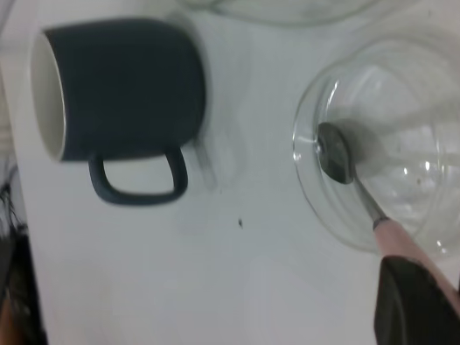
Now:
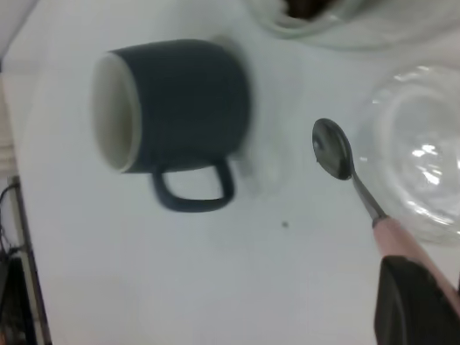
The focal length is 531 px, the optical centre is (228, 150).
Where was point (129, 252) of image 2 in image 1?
[105, 242]
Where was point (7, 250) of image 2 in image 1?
[16, 227]
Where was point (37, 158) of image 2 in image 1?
[28, 139]
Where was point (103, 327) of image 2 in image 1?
[85, 315]
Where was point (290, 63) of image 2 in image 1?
[244, 43]
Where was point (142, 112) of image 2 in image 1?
[71, 96]
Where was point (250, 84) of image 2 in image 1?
[207, 66]
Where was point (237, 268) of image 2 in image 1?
[196, 267]
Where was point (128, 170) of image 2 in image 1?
[62, 160]
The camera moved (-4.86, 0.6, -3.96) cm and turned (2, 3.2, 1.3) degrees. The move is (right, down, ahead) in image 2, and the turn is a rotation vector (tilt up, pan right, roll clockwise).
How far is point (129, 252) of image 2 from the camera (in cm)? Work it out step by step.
Same point in image 1: (105, 242)
Lens distortion: small
Without the rotation = (105, 242) rotated by (-2, -3.2, -1.3) degrees = (75, 266)
Shift in x = 75 - 129 = -54 px
Pixels from centre = 75 - 228 = -153 px
Depth = (focal length * move right - pixels from centre * move ahead) / shift = (531 * (-4.86) - (-153) * (-3.96)) / (-54) = (-2580.66 - 605.88) / (-54) = -3186.54 / (-54) = 59.0 cm
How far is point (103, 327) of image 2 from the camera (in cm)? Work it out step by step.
Same point in image 1: (85, 315)
Lens distortion: small
Without the rotation = (85, 315) rotated by (-2, -3.2, -1.3) degrees = (55, 342)
Shift in x = 55 - 103 = -48 px
Pixels from centre = 55 - 228 = -173 px
Depth = (focal length * move right - pixels from centre * move ahead) / shift = (531 * (-4.86) - (-173) * (-3.96)) / (-48) = (-2580.66 - 685.08) / (-48) = -3265.74 / (-48) = 68.0 cm
